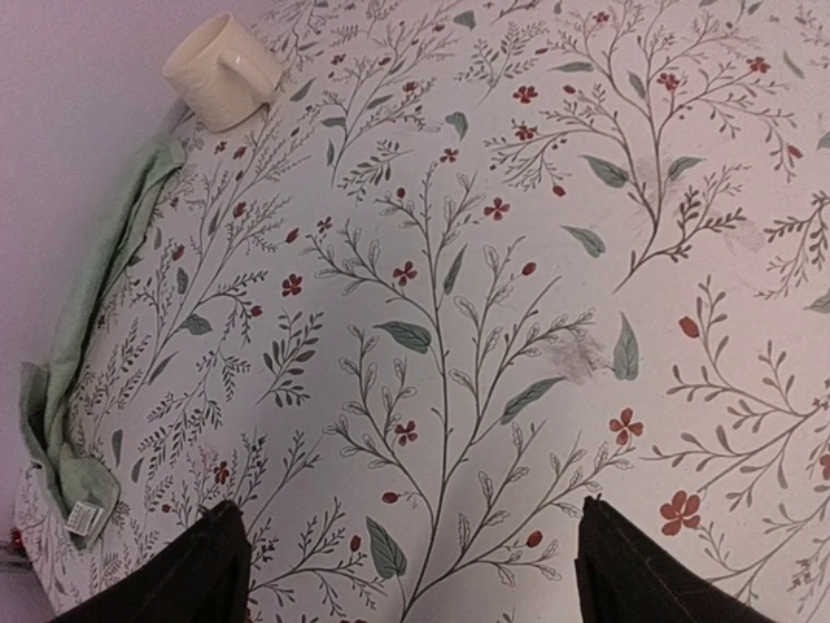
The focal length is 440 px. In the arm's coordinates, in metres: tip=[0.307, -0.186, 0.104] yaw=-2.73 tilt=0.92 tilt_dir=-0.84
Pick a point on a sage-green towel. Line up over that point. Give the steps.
Sage-green towel: pixel (73, 479)
Spot straight below the gripper: (499, 508)
Offset right in the image ≈ -0.344 m
Offset up in the image ≈ -0.013 m, ignoring height (the point only appears above the landing spot because of the viewpoint)
Image right, in the arm's axes = (cos(yaw), sin(yaw)) = (cos(-2.73), sin(-2.73)) = (-0.916, -0.400)
Image up, in the arm's axes = (-sin(yaw), cos(yaw)) = (0.400, -0.916)
Move = offset right · image right + offset up · image up = -0.344 · (-0.916, -0.400) + (-0.013) · (0.400, -0.916) = (0.310, 0.150) m
New position = tip + move = (0.307, -0.186) + (0.310, 0.150) = (0.617, -0.036) m
Length of the move = √(0.310² + 0.150²) = 0.344 m
Already lined up (within 0.02 m)? 0.344 ≥ 0.02, so no
